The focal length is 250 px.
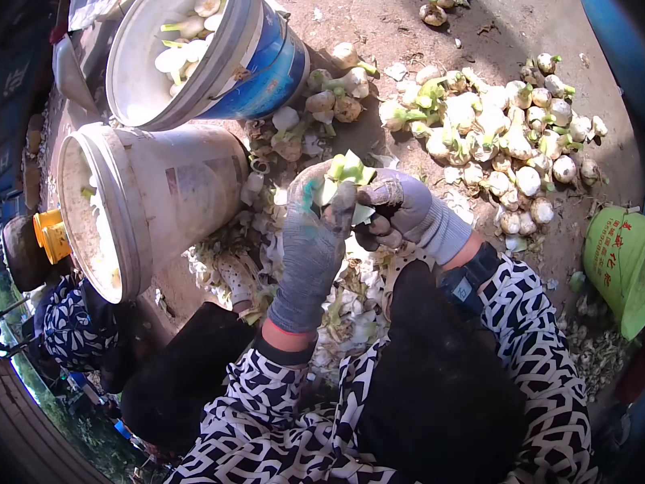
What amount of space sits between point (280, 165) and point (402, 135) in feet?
0.869

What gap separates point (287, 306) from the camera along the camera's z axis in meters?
0.250

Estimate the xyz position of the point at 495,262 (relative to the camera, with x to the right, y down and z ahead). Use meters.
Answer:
(0.211, 0.026, 0.249)

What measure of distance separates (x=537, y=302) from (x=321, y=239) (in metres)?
0.281

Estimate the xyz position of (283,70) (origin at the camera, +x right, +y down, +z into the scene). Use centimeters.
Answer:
(-6.3, -28.2, 33.4)

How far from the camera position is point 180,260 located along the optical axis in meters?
0.750

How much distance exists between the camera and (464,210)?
44.9 cm

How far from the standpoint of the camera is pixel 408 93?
15.07 inches

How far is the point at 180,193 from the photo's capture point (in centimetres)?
34.6

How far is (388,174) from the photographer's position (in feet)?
0.850

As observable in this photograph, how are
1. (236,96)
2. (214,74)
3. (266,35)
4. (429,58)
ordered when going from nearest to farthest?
1. (214,74)
2. (266,35)
3. (236,96)
4. (429,58)

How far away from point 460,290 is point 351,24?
0.534 meters

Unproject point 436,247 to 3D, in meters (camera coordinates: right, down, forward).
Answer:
(0.137, 0.006, 0.276)

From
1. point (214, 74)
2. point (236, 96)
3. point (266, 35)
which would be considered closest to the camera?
point (214, 74)

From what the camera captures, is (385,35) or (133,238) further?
(385,35)

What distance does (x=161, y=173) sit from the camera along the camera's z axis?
308mm

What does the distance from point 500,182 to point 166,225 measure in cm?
58.8

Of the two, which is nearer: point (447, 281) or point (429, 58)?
point (447, 281)

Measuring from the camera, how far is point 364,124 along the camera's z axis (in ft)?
1.482

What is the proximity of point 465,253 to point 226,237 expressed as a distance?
527 millimetres

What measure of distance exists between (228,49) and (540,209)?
564mm

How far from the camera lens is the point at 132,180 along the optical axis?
24.6cm
